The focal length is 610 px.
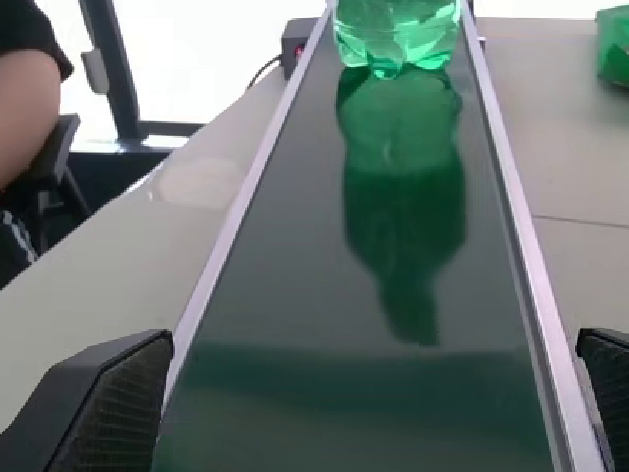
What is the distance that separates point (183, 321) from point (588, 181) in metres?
0.259

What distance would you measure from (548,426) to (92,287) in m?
0.242

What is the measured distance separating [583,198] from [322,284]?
21.3 cm

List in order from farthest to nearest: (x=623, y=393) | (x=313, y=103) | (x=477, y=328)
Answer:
(x=313, y=103)
(x=477, y=328)
(x=623, y=393)

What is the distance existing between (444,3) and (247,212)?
17.1cm

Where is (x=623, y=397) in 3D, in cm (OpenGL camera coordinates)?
(4.6, -2.4, -8.7)

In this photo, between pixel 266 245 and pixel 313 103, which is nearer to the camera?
pixel 266 245

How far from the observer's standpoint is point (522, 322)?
0.141m

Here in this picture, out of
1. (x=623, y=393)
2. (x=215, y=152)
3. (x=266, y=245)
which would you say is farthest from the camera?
(x=215, y=152)

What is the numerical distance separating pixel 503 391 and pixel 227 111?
40.0cm

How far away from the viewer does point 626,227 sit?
0.294 m

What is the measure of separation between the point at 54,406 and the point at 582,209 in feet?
0.966

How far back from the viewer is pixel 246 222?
0.606ft

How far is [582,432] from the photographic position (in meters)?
0.113

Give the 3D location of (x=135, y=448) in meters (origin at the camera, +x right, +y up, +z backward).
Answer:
(-0.025, -0.030, -0.083)

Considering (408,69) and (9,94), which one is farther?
(9,94)

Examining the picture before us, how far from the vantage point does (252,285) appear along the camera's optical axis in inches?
6.28

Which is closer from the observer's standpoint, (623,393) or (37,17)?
(623,393)

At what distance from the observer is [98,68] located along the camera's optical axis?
1.036m

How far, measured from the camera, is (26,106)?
0.557 metres

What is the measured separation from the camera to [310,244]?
0.174 metres

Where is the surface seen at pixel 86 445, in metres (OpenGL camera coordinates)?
(-0.026, -0.024, -0.066)

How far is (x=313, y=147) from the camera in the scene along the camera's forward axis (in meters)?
0.232
